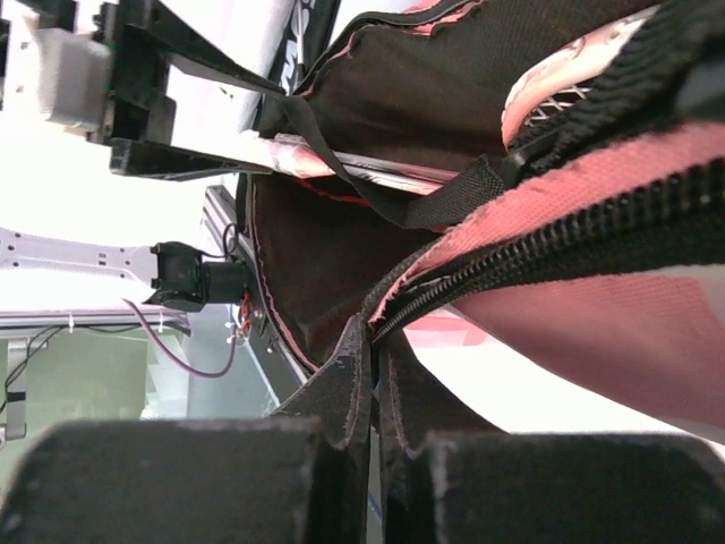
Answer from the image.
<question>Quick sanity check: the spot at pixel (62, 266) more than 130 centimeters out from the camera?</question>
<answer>Nope</answer>
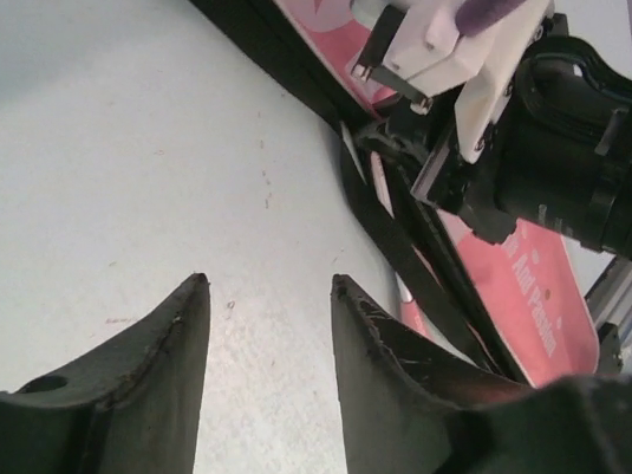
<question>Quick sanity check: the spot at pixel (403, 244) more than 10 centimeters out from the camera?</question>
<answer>Yep</answer>
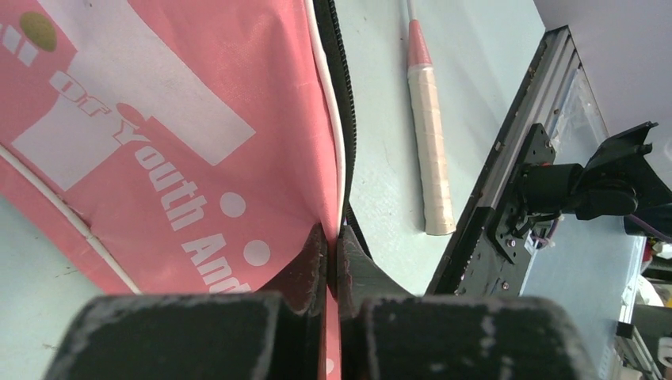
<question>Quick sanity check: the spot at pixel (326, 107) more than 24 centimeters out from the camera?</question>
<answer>Nope</answer>
